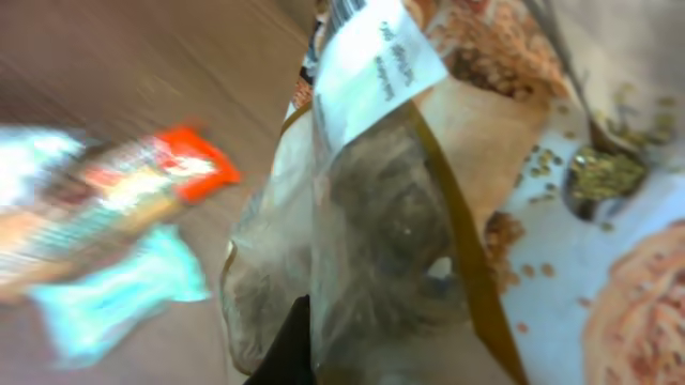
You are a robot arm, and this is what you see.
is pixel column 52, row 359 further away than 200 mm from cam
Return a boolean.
True
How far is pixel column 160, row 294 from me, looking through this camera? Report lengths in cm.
It's about 34.7 cm away.
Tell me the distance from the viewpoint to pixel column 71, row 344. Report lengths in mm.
It's roughly 332 mm from the lens.
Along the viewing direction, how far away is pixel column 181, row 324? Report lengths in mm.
Roughly 362 mm from the viewpoint.
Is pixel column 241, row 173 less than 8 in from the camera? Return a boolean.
False
